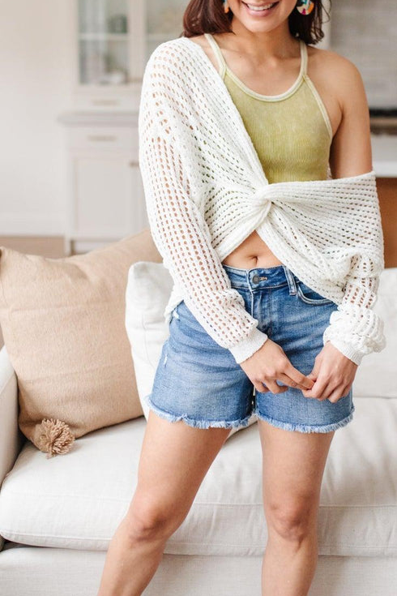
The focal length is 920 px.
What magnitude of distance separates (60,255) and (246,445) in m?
4.05

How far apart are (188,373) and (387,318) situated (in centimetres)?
84

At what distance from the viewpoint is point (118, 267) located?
2109mm

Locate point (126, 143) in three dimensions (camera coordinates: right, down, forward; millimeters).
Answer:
(-447, -960, 5743)

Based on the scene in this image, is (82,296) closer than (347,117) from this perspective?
No

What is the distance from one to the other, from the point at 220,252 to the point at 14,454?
750mm

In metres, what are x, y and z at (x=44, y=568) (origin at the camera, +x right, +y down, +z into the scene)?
(-0.29, 0.51, 1.78)

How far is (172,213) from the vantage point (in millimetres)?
1418

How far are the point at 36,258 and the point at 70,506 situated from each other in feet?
1.89

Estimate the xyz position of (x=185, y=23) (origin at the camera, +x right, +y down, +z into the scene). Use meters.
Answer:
(-0.02, -0.46, 1.54)

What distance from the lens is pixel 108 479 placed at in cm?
181

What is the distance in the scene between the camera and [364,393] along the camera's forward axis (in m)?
2.24

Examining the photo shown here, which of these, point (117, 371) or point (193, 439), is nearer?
point (193, 439)

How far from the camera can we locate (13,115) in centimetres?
630

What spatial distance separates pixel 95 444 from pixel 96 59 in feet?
14.5

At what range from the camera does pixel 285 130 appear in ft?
4.80

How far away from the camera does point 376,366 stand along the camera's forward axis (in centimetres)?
221

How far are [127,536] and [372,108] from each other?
5013mm

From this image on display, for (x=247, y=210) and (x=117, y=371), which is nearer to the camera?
(x=247, y=210)

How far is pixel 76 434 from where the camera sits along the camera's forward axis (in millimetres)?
1985

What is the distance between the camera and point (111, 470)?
6.04 feet
